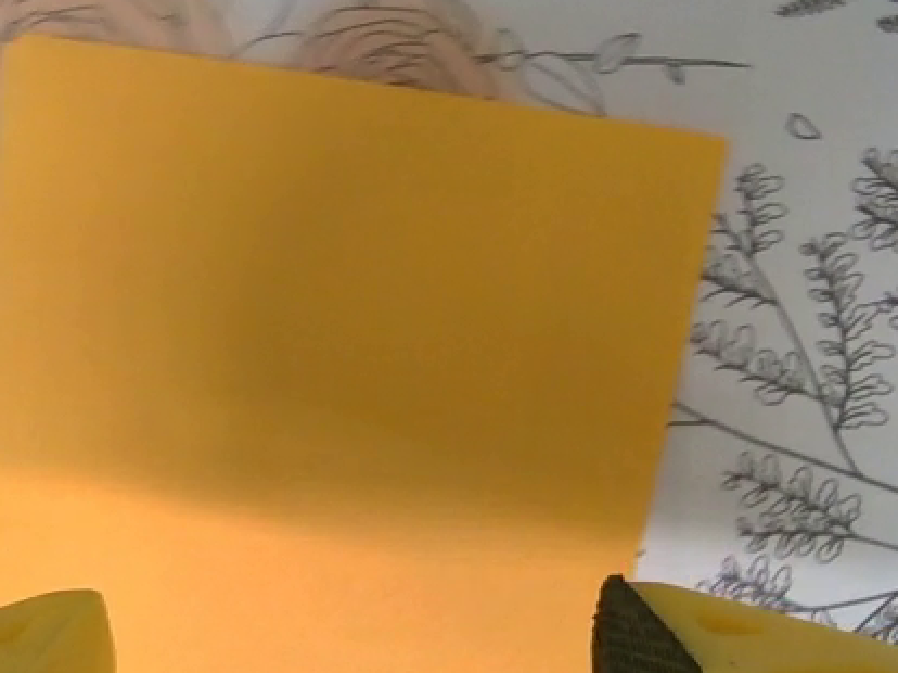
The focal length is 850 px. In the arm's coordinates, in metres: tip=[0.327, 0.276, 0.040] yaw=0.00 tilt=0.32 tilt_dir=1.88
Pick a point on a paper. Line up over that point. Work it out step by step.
Paper: pixel (343, 367)
Going straight down, the gripper lands at: (376, 528)
Offset right in the image ≈ -0.005 m
Offset up in the image ≈ 0.023 m
Image right, in the arm's axes = (cos(yaw), sin(yaw)) = (cos(0.00), sin(0.00)) = (1.000, 0.000)
Image up, in the arm's axes = (-sin(yaw), cos(yaw)) = (0.000, 1.000)
Move = offset right · image right + offset up · image up = -0.005 · (1.000, 0.000) + 0.023 · (0.000, 1.000) = (-0.005, 0.023) m
New position = tip + move = (0.327, 0.276) + (-0.005, 0.023) = (0.322, 0.299) m
Length of the move = √((-0.005)² + 0.023²) = 0.024 m
Lined up before moving (within 0.02 m)? 0.024 ≥ 0.02, so no
